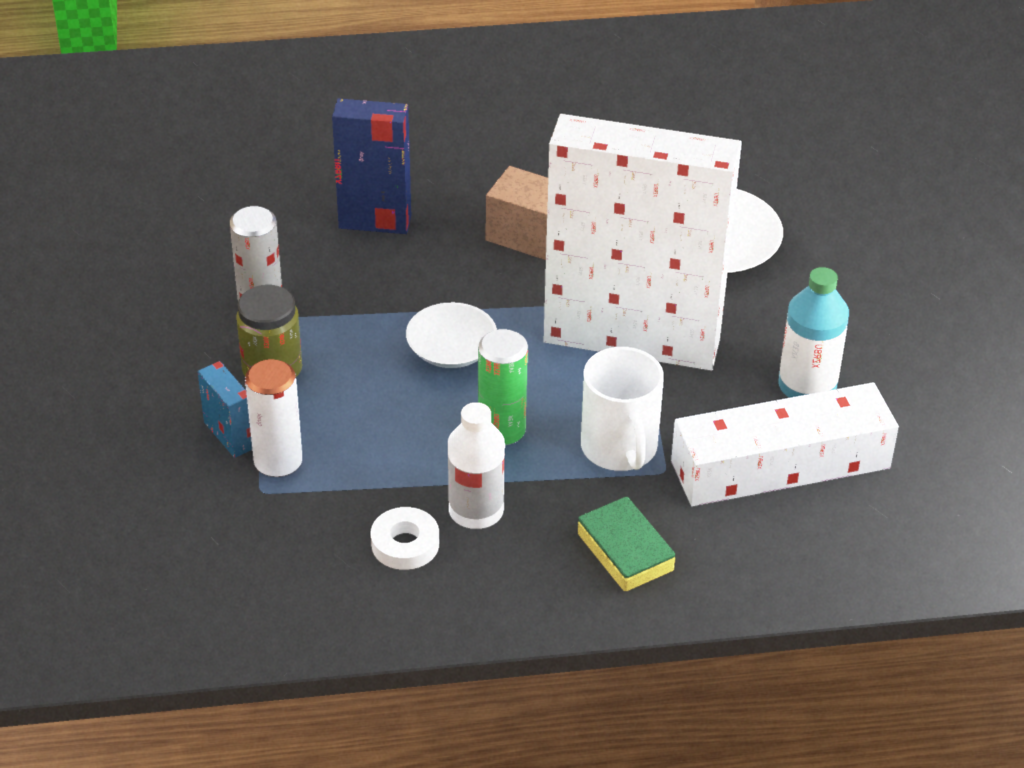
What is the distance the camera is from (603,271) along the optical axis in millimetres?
2363

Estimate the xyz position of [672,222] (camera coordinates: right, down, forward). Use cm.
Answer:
(17.5, -17.6, 229.2)

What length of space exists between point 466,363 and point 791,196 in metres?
0.530

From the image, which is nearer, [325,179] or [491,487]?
[491,487]

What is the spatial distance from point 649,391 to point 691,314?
0.116 meters

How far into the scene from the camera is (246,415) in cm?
228.9

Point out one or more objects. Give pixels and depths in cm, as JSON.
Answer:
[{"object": "mug", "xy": [626, 420], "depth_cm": 225.8}]

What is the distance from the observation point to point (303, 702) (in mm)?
2889

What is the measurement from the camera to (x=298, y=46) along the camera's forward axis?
2.885 metres

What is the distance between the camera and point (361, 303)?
250.6 centimetres

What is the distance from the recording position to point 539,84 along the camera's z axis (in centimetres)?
282.8

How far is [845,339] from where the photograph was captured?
8.105 feet

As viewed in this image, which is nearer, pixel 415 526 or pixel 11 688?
pixel 11 688

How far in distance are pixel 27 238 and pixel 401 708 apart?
0.823 metres

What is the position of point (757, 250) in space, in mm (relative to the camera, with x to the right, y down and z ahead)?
(300, -163, 2571)

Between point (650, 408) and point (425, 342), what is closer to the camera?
point (650, 408)

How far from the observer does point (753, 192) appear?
2.666 meters

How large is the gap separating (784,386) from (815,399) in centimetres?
9.8
